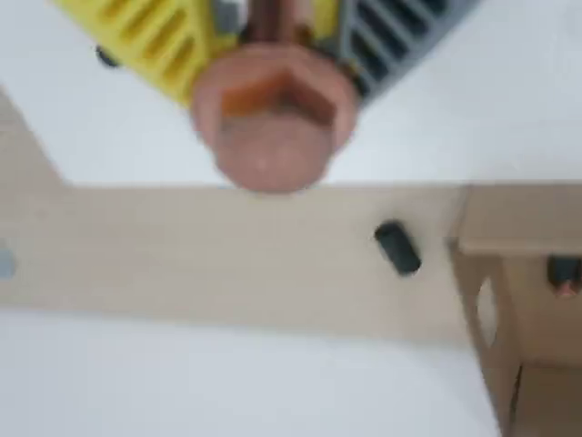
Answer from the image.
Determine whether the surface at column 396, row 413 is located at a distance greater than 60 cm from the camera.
No
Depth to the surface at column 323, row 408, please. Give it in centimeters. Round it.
37
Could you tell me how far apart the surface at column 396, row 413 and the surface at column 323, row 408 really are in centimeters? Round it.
7
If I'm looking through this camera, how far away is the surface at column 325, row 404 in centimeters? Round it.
37
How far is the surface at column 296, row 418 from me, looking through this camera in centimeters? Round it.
36
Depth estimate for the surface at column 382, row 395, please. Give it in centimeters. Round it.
38
